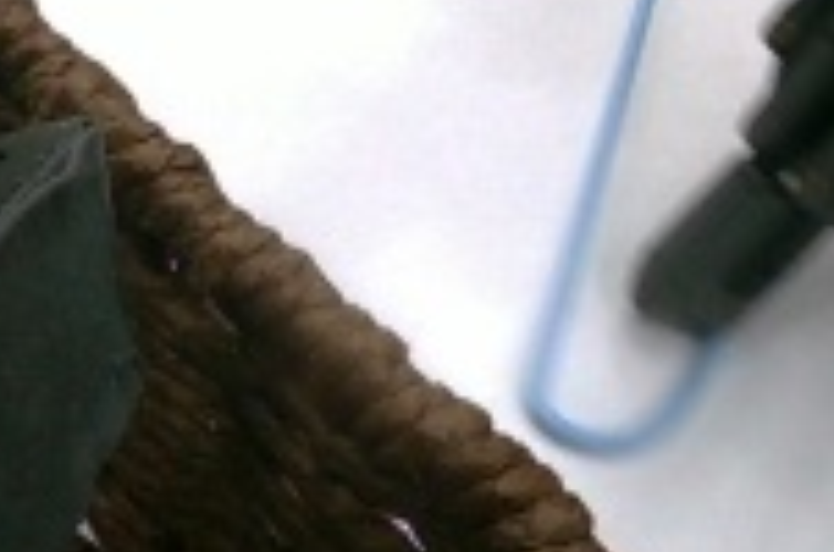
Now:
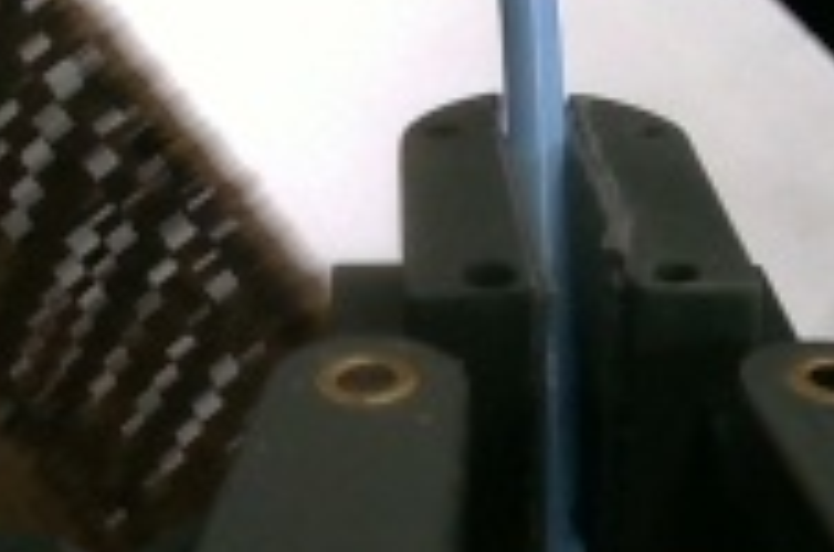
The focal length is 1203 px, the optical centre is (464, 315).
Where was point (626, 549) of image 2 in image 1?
on the gripper
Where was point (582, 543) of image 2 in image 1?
on the gripper
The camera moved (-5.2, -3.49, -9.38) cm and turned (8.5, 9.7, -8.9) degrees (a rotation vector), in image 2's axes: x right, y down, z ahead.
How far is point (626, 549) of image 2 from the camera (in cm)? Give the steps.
Same point in image 1: it moves with the camera, so can't triangulate
Depth ≈ 9.2 cm
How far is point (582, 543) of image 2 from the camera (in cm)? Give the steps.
Same point in image 1: it moves with the camera, so can't triangulate
Depth ≈ 9.8 cm
